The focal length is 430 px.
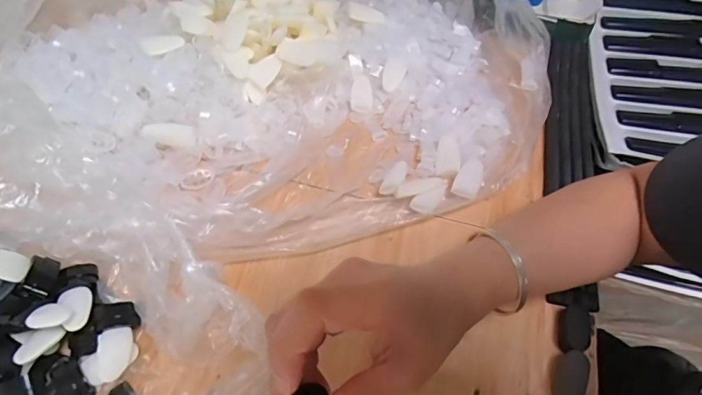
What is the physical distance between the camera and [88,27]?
1.547 feet

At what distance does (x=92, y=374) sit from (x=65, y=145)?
0.172 meters

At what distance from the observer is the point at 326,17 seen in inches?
18.57

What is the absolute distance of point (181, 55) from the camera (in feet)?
1.493

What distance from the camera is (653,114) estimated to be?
0.518 m

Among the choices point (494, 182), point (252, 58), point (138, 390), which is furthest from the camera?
point (252, 58)

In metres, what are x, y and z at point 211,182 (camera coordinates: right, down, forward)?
(-0.133, -0.014, 0.410)

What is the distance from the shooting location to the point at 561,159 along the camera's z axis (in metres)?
0.444

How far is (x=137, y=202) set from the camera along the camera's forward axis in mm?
356

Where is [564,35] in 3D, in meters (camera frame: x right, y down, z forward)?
(0.262, -0.199, 0.530)

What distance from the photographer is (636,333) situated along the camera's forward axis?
82.1 cm

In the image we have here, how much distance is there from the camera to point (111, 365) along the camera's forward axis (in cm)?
31.0

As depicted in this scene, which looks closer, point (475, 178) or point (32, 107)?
point (32, 107)

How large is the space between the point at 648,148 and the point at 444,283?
1.239 feet

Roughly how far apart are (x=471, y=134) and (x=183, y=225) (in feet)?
0.951

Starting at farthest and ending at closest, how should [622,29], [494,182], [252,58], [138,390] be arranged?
[622,29], [252,58], [494,182], [138,390]

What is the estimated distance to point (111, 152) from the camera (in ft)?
1.324

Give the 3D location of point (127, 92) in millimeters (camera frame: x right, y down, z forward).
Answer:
(-226, -106, 437)

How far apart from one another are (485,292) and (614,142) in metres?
0.343

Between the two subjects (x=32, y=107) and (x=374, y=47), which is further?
(x=374, y=47)

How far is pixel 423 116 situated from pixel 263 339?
27.7 centimetres

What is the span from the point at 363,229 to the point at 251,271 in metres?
0.104
